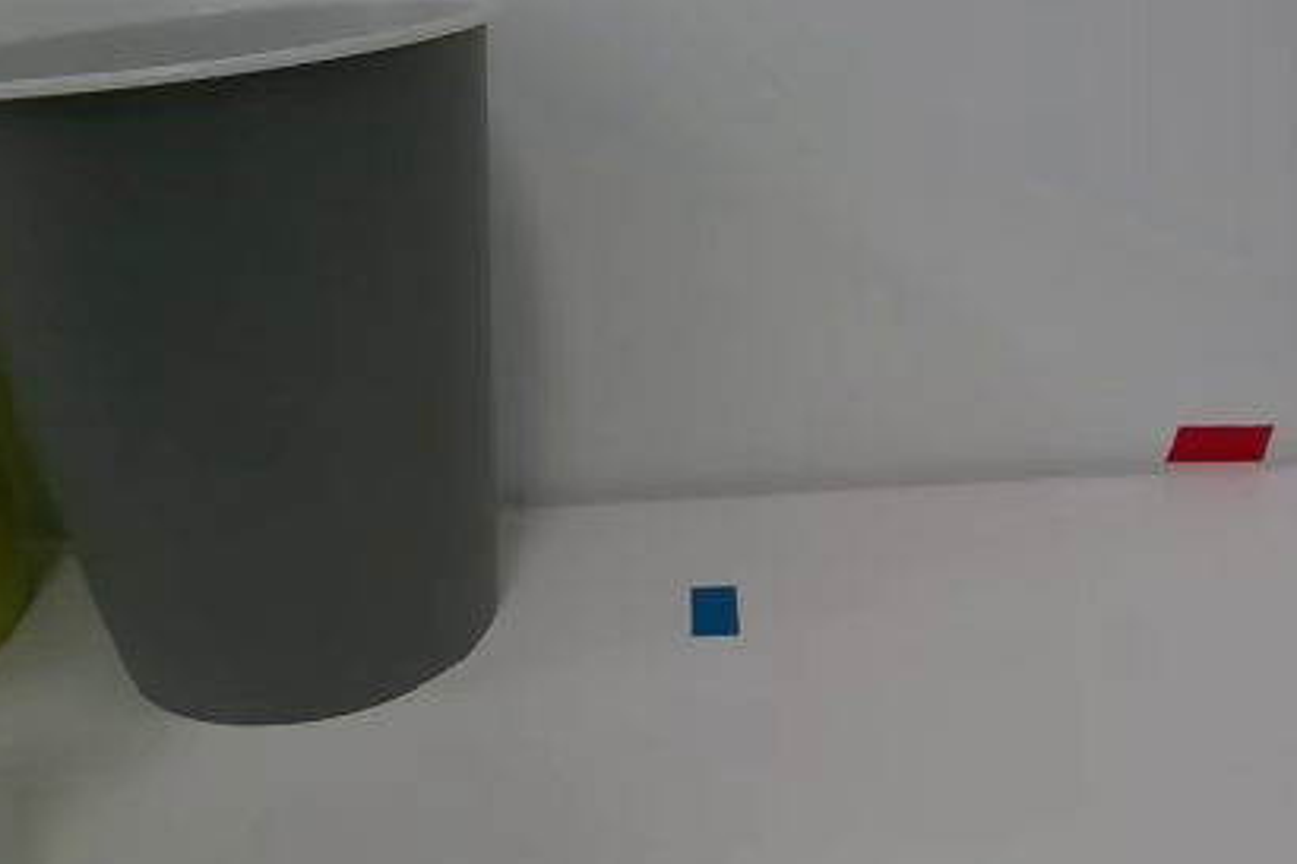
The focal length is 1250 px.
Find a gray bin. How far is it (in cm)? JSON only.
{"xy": [251, 390], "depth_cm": 40.7}
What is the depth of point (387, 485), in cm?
44.2
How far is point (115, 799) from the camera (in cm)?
45.7
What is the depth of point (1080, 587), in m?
0.494
